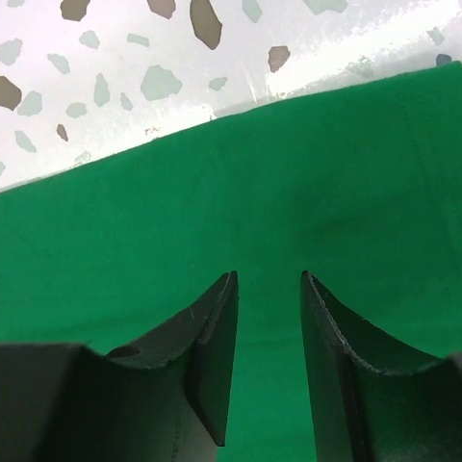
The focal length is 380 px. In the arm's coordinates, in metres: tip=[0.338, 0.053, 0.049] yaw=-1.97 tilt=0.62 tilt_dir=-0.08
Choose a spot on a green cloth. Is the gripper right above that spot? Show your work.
Green cloth: at (356, 185)
Where the gripper would land: (285, 253)
Gap right in the image: about 0.031 m
Gap up in the image: about 0.035 m
Image right, in the arm's axes = (cos(yaw), sin(yaw)) = (cos(-1.97), sin(-1.97)) = (-0.389, -0.921)
Image up, in the arm's axes = (-sin(yaw), cos(yaw)) = (0.921, -0.389)
Move = gap right * image right + gap up * image up = 0.031 * (-0.389, -0.921) + 0.035 * (0.921, -0.389) = (0.020, -0.042) m
New position = tip + move = (0.338, 0.053) + (0.020, -0.042) = (0.358, 0.011) m
Length of the move = sqrt(0.020^2 + (-0.042)^2) = 0.047 m
Lined up (within 0.02 m)? 0.047 >= 0.02, so no
